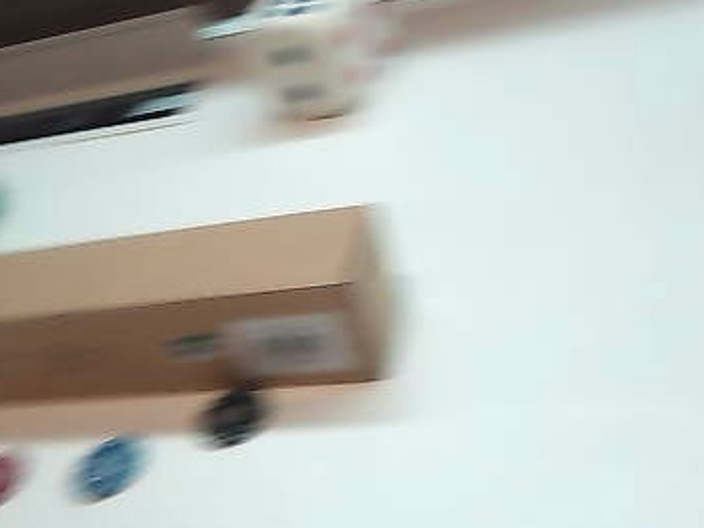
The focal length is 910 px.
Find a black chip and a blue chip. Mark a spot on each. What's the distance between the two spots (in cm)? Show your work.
Black chip: pixel (232, 418), depth ≈ 48.3 cm
Blue chip: pixel (111, 470), depth ≈ 48.3 cm
Gap across the image ≈ 6.9 cm
Depth gap = 48.3 − 48.3 = 0.0 cm
Total distance = √(gap across the image² + depth gap²) = √(6.9² + 0.0²) = 6.9 cm
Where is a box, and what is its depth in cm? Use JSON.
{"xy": [148, 303], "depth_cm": 47.3}
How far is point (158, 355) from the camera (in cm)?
49.5
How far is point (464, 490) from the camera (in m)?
0.402
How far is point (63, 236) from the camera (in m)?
0.693
